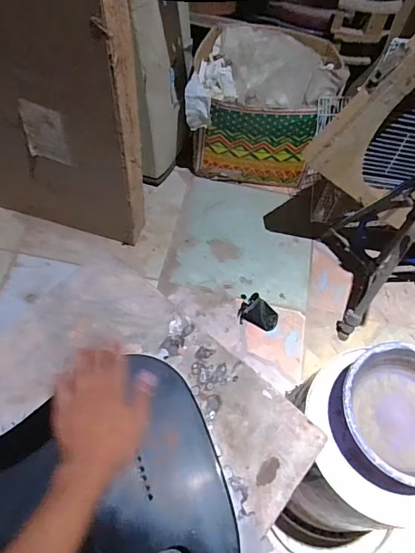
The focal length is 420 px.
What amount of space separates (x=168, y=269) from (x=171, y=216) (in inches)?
7.20

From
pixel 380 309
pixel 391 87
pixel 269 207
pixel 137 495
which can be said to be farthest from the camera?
pixel 269 207

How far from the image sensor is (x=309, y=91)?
44.39 inches

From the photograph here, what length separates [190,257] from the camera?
117.5 cm

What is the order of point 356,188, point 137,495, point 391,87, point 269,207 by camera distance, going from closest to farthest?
point 137,495
point 391,87
point 356,188
point 269,207

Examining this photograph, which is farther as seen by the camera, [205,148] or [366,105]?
[205,148]

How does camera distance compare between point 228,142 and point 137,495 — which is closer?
point 137,495

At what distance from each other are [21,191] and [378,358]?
0.980m

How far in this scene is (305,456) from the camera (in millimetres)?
559

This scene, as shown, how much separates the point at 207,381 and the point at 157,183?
2.732ft

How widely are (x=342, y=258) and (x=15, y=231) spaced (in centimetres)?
92.1

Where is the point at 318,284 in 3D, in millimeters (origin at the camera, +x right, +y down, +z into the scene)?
(307, 22, 1167)

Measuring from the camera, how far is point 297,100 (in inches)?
43.75

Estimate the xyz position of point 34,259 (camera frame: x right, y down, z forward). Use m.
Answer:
(-0.470, -0.047, 1.151)

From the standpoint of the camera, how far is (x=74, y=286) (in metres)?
0.663

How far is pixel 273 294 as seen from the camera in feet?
3.759

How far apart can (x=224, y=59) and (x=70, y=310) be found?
2.922 feet

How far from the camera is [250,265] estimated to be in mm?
1178

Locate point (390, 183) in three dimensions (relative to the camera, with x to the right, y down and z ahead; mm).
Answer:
(457, -233, 1059)

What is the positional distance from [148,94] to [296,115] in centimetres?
38.0

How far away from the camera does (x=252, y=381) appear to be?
0.606m

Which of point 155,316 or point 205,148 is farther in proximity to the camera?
point 205,148

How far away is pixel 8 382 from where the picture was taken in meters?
0.590
